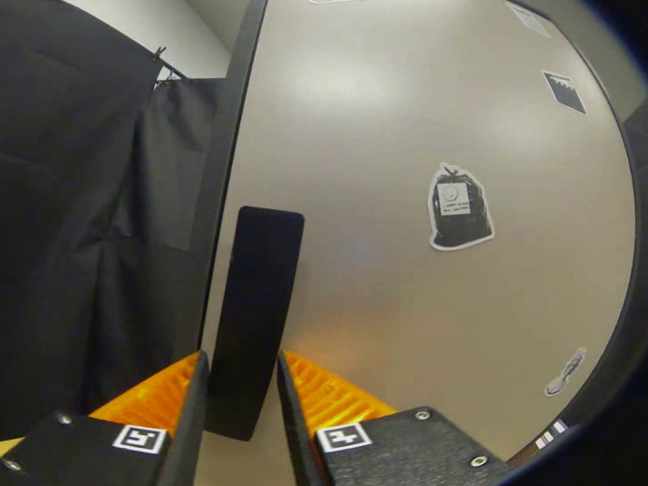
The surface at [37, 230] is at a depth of 475 millimeters.
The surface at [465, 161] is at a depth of 156 millimeters.
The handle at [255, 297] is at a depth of 125 millimeters.
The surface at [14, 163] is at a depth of 378 millimeters.
